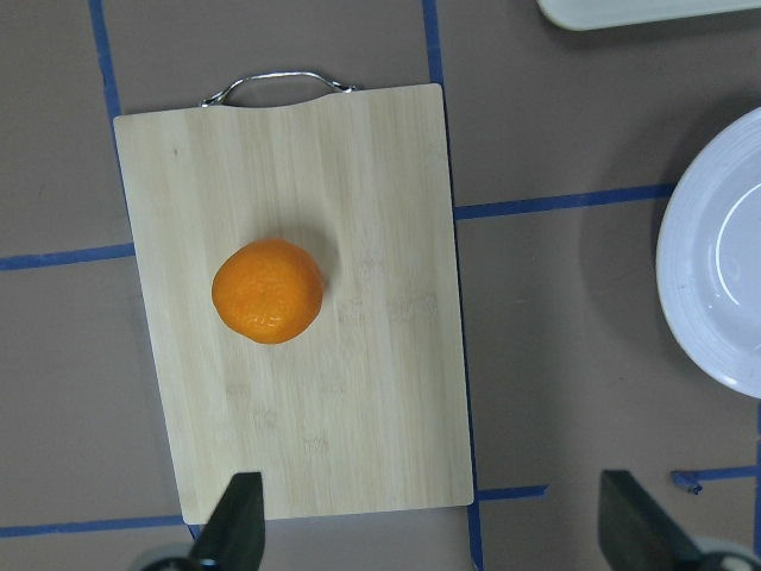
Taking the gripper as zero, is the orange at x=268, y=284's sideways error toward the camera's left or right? left
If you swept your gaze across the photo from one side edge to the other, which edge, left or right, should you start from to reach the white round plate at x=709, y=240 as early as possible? right
